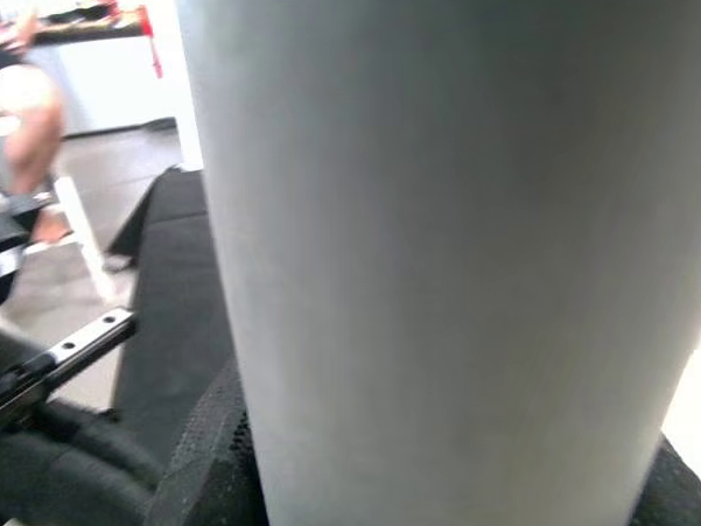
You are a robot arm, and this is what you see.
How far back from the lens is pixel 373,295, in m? 0.05m.
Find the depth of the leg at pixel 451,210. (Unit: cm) 4cm.
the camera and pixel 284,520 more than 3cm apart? Yes.
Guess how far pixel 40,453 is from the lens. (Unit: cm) 17cm.
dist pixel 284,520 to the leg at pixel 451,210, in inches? 2in.
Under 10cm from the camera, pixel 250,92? Yes.
